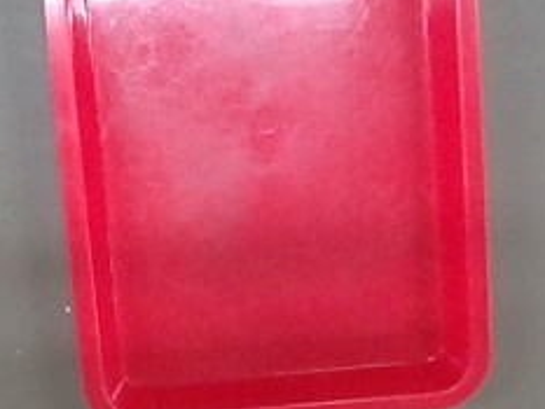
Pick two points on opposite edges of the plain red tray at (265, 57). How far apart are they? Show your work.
Real span: about 26.0 cm
Edge pixels: (65, 178), (480, 142)
Apparent span = sqrt((480 - 65)^2 + (178 - 142)^2) = 417 px
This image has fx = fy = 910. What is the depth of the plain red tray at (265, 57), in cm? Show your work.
Distance = focal length * real span / apparent span = 910 * 26.0 / 417 = 56.7 cm
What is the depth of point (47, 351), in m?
0.61
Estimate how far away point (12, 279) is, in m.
0.60
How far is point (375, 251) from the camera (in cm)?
59.9
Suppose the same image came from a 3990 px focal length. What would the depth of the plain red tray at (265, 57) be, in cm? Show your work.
Distance = focal length * real span / apparent span = 3990 * 26.0 / 417 = 248.8 cm
